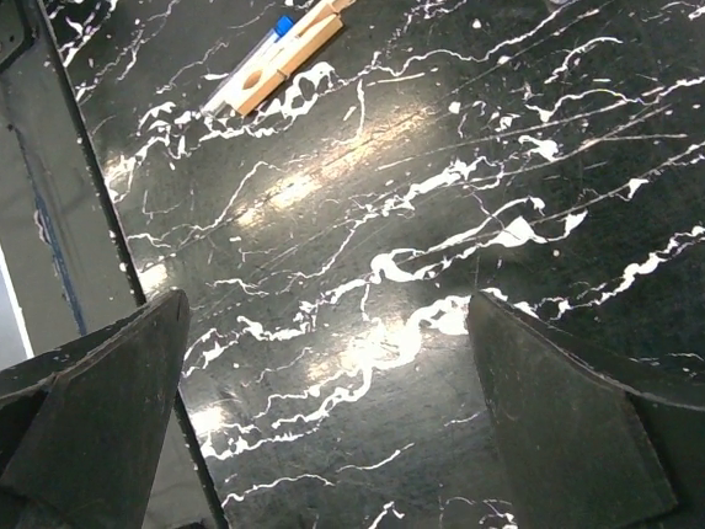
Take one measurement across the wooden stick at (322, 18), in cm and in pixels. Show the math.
True span ≈ 2.1 cm
Edges: (312, 7), (335, 32)
Apparent span = √((335 - 312)² + (32 - 7)²) = 34 px
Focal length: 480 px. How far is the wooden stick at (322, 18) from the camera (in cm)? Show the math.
Distance from the camera = focal length × true span / apparent span = 480 × 2.1 / 34 = 29.6 cm
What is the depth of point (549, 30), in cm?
26.0
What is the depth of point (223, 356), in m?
0.333
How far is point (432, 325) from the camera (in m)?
0.279
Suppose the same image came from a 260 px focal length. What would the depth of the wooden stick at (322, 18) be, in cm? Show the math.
Distance from the camera = focal length × true span / apparent span = 260 × 2.1 / 34 = 16.1 cm
